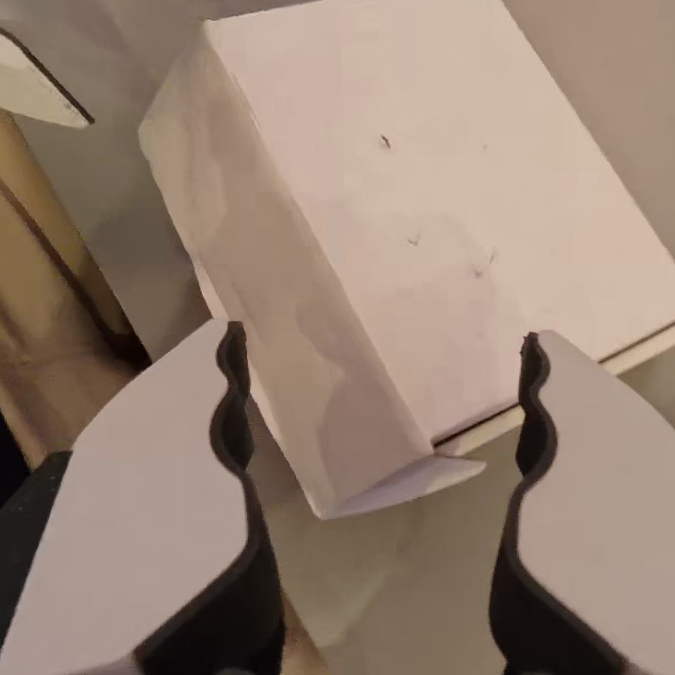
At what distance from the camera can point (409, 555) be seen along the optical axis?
235mm

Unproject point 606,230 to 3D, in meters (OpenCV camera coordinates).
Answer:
(0.090, -0.034, 0.189)

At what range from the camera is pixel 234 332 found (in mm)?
121

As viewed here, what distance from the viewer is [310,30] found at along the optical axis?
197mm

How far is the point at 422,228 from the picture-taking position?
0.576ft

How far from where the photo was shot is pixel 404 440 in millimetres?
152

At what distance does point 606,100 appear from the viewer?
0.25 meters

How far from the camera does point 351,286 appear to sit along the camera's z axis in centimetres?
16.4

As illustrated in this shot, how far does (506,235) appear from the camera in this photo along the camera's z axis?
18.0cm

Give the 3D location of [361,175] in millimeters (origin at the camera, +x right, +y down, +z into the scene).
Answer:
(9, -48, 179)

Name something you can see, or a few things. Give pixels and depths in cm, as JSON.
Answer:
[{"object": "box", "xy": [442, 205], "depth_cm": 18.0}]
